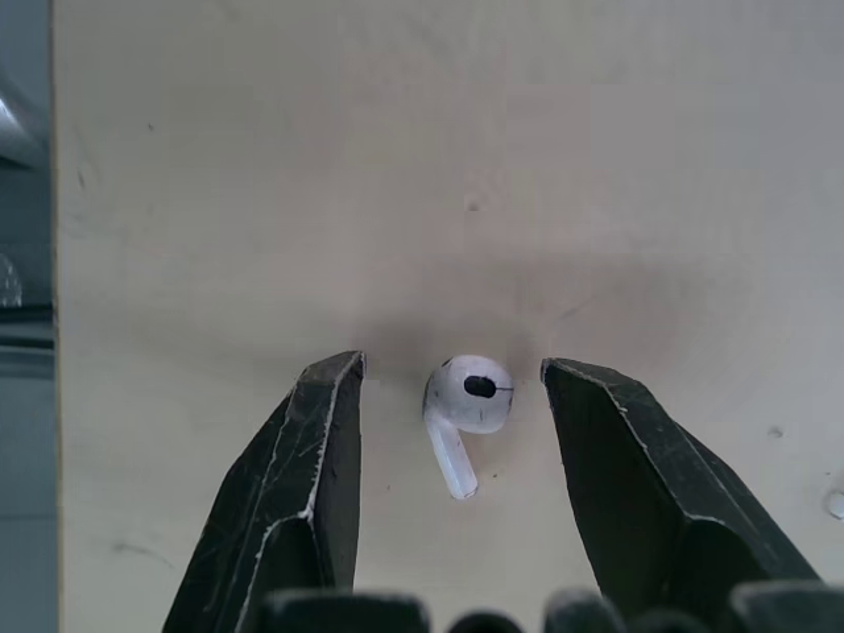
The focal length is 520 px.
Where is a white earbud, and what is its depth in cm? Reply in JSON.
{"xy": [470, 389], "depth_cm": 9.8}
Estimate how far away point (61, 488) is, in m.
0.10
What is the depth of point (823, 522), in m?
0.11
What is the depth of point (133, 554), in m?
0.11
